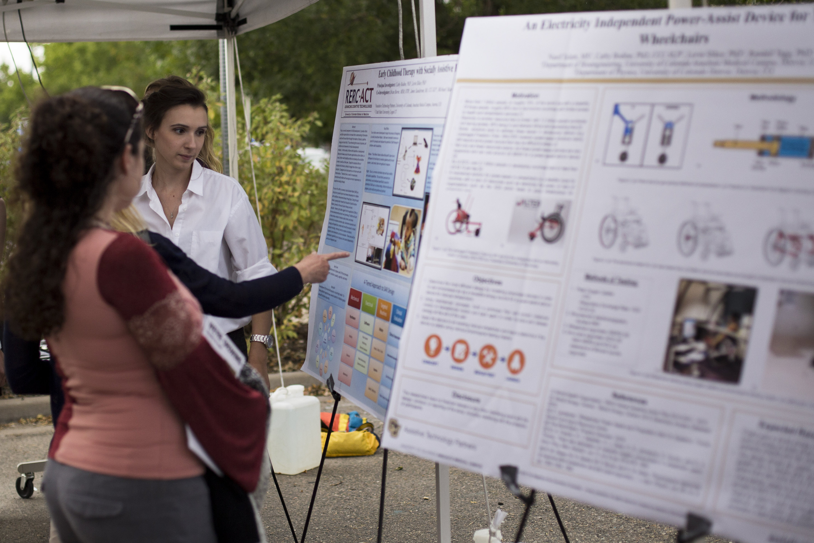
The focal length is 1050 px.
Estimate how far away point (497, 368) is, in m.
2.207
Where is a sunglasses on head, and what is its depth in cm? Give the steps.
Location: (138, 107)
Edges: (117, 85), (129, 140)
Size in pixels = √((129 − 117)² + (140 − 85)²) = 56 px
Actual size ≈ 11.3 cm
Depth = focal length × actual size ÷ size in pixels = 1050 × 11.3 ÷ 56 = 211.9 cm
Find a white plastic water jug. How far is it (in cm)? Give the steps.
Location: (294, 431)
Edges: (293, 384), (294, 474)
Size in pixels = √((294 − 293)² + (474 − 384)²) = 90 px
Actual size ≈ 35.0 cm
Depth = focal length × actual size ÷ size in pixels = 1050 × 35.0 ÷ 90 = 408.3 cm
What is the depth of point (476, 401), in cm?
222.6
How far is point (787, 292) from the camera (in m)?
1.959
